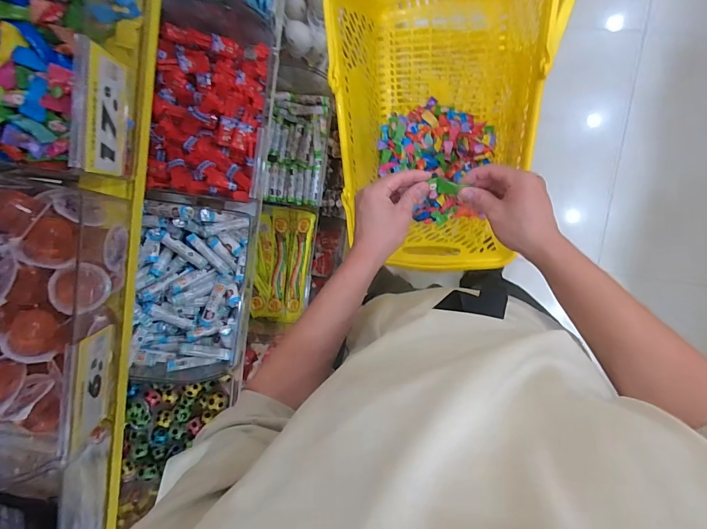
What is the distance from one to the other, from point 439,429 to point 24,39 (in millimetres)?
484

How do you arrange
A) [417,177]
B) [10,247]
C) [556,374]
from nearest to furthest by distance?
[556,374], [10,247], [417,177]

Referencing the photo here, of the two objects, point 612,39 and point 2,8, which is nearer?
point 2,8

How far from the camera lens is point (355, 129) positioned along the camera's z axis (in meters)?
0.68

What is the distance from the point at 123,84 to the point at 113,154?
2.62 inches

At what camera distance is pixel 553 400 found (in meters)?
0.26

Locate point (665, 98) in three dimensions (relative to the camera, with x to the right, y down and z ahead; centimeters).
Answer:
(99.7, -52.9, 124.9)

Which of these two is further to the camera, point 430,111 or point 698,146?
point 698,146

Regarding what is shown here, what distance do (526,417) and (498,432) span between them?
0.084 ft

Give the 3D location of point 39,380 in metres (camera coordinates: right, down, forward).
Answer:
(-0.309, 0.114, 0.386)

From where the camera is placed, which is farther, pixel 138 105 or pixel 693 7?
pixel 693 7

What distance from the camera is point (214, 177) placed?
576 millimetres

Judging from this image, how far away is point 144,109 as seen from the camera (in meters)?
0.42

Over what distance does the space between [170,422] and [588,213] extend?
141.5cm

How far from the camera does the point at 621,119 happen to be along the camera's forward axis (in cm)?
129.1

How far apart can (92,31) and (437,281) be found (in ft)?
3.78

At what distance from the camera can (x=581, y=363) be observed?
354 mm

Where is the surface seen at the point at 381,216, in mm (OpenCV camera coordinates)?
(33, -57, 472)

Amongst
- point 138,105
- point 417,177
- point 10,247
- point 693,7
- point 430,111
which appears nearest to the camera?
point 10,247

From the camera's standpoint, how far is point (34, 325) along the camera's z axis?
359mm

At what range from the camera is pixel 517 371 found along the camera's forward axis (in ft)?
0.98

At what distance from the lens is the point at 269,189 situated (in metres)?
0.84

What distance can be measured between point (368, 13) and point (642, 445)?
28.77 inches
